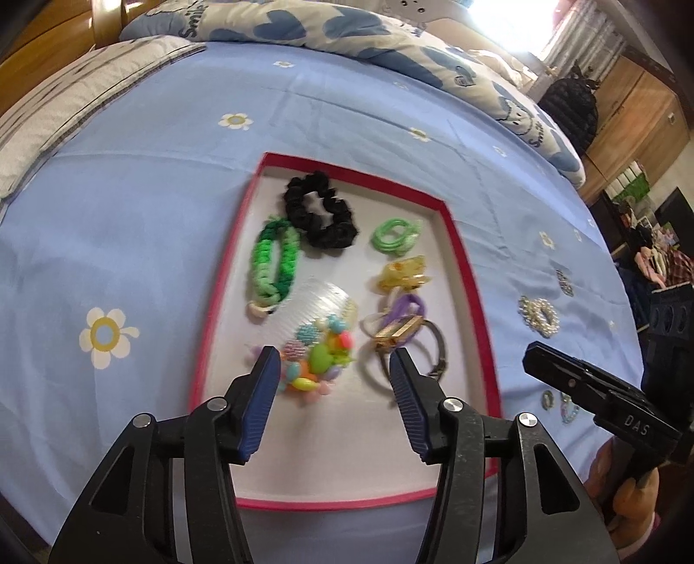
Prompt: The spot at (x=408, y=398) — depth? (in m)
Response: 0.087 meters

Prompt: The spot at (x=262, y=258) — depth? (in m)
Response: 0.190 meters

Prompt: The spot at (x=279, y=206) — depth? (in m)
Response: 0.237 meters

Prompt: The spot at (x=231, y=119) — depth? (in m)
Response: 0.293 meters

Prompt: The spot at (x=334, y=411) — depth? (in m)
Response: 0.160 meters

Prompt: The spot at (x=122, y=365) — depth? (in m)
Response: 0.126 meters

Prompt: Where along the depth axis is the spot at (x=159, y=400), counting from the camera? (in m)
Response: 0.127 meters

